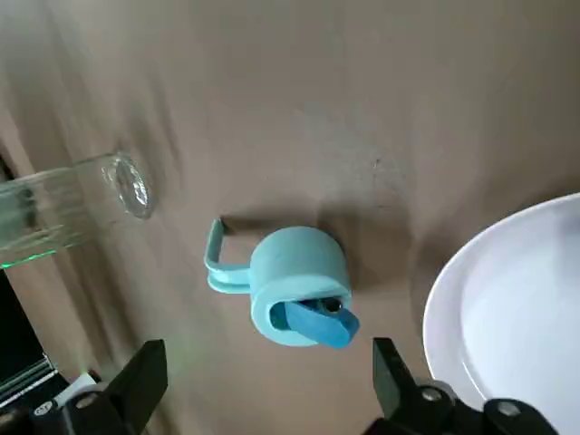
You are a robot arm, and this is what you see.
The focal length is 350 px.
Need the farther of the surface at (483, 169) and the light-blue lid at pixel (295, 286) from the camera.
The light-blue lid at pixel (295, 286)
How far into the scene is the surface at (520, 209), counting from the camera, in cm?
16.2 cm
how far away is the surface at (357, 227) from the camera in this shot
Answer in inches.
8.8 in
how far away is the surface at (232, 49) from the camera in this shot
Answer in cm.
23.4 cm
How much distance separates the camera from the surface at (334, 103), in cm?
20.2 cm
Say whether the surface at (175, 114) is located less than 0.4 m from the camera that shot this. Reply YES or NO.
YES
